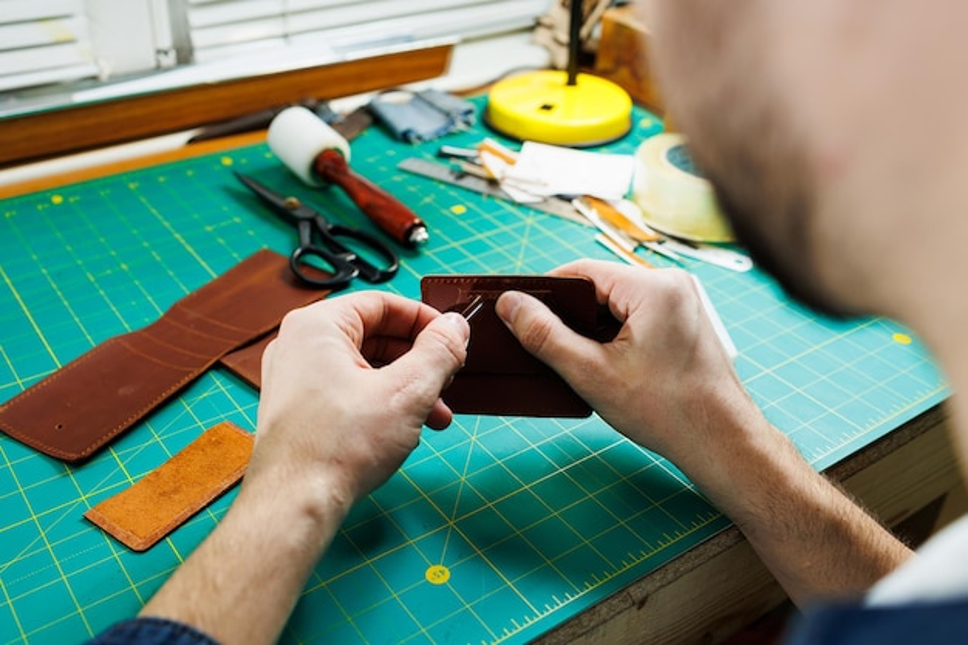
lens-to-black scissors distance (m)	1.24
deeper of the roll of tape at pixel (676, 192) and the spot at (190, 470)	roll of tape at pixel (676, 192)
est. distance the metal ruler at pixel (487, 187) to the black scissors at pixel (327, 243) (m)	0.20
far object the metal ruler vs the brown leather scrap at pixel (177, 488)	metal ruler
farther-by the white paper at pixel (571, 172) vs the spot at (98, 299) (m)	0.20
